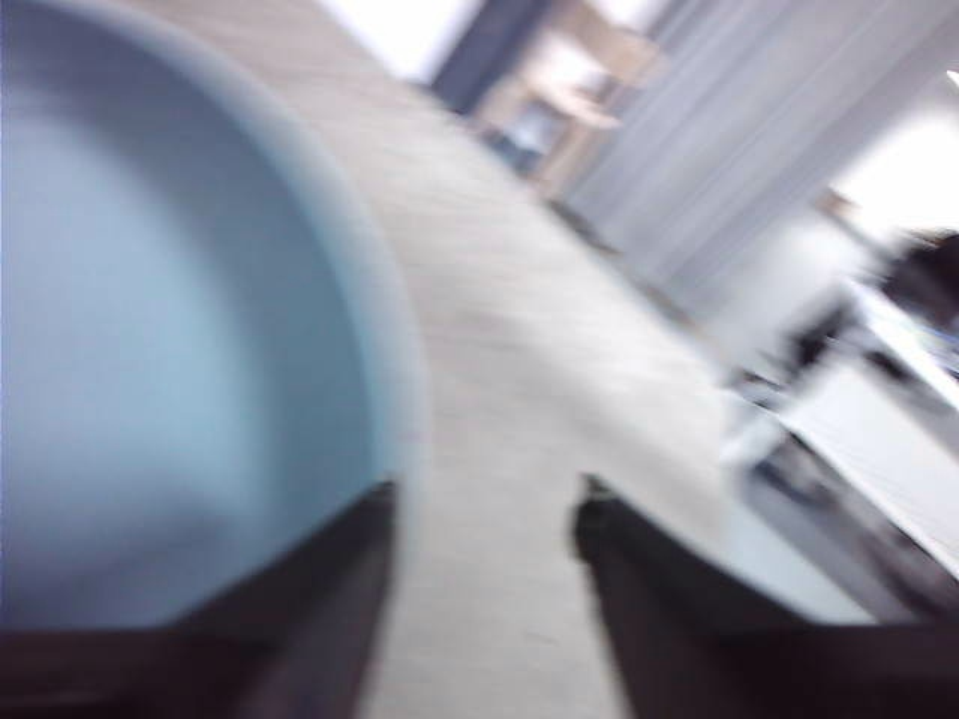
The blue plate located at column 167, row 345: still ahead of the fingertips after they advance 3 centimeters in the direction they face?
yes
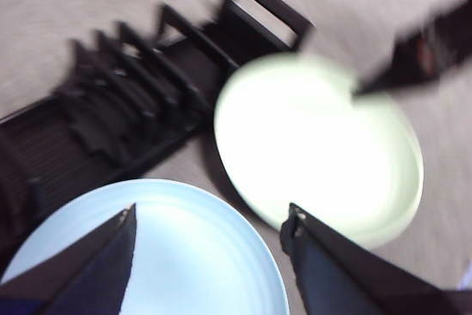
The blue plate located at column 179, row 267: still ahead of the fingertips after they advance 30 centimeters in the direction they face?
no
